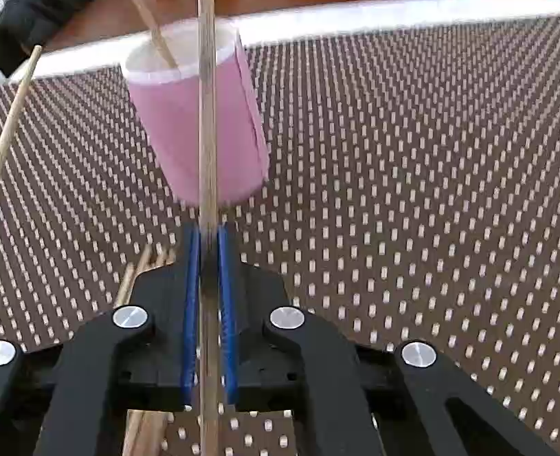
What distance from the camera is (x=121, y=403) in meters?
0.067

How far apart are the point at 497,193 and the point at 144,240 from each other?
0.246m

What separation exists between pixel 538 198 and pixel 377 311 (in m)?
0.138

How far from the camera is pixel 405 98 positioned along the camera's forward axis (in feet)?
1.119

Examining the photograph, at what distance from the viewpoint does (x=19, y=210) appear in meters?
0.321

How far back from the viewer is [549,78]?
327 millimetres

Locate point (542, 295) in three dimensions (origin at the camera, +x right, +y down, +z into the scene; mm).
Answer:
(154, 48, 213)

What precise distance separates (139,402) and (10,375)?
23mm

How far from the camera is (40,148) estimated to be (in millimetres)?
381

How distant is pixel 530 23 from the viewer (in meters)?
0.390

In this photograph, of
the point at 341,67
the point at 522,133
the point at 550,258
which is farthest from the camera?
the point at 341,67

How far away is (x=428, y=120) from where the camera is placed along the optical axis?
31.9 centimetres

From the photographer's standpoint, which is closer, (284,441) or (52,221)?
(284,441)

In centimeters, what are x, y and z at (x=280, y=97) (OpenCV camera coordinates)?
(0.1, -11.8, 37.4)

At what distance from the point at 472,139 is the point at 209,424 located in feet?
0.902

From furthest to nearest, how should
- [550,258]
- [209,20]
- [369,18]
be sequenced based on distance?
[369,18], [550,258], [209,20]

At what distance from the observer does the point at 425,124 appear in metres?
0.317

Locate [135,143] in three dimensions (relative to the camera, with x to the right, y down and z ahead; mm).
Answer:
(-130, -74, 362)

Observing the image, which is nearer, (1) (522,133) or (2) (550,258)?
(2) (550,258)

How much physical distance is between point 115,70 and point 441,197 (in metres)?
0.403

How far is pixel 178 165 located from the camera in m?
0.273

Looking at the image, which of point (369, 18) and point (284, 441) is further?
point (369, 18)

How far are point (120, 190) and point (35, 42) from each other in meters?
0.578
